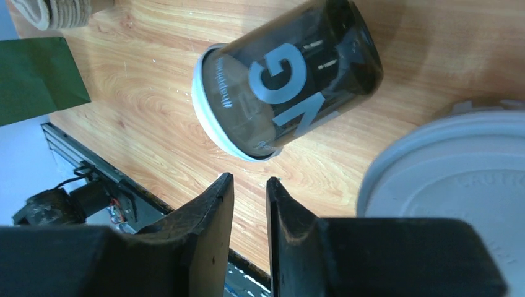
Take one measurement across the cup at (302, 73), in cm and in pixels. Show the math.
Actual span ≈ 9.9 cm
Opposite edges: (199, 121), (372, 41)
Apparent span = sqrt((372 - 199)^2 + (121 - 41)^2) = 191 px
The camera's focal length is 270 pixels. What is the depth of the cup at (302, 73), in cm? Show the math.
Distance from the camera = focal length * actual span / apparent span = 270 * 9.9 / 191 = 14.0 cm
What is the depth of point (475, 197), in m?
0.081
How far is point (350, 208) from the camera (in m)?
0.233
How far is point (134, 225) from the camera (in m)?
0.562
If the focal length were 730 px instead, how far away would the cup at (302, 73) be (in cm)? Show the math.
Distance from the camera = focal length * actual span / apparent span = 730 * 9.9 / 191 = 37.8 cm
